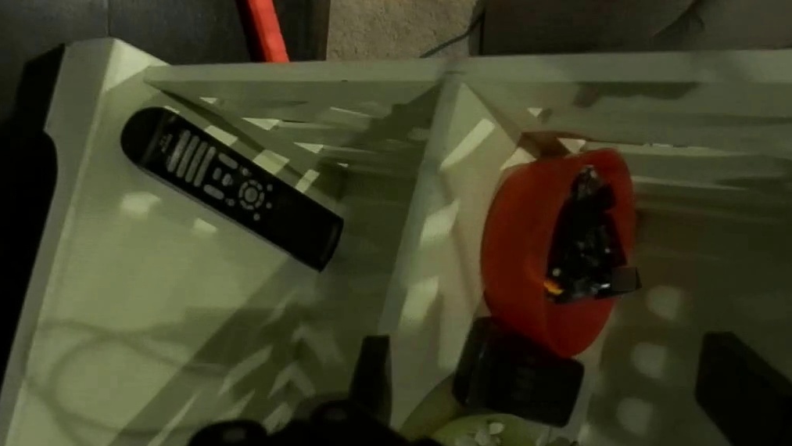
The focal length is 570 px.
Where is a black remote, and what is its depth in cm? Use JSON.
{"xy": [173, 149], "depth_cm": 45.1}
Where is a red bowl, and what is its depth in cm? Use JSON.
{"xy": [562, 325], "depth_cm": 32.0}
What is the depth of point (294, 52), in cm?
65.3
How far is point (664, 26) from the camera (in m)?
1.253
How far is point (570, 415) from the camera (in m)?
0.422
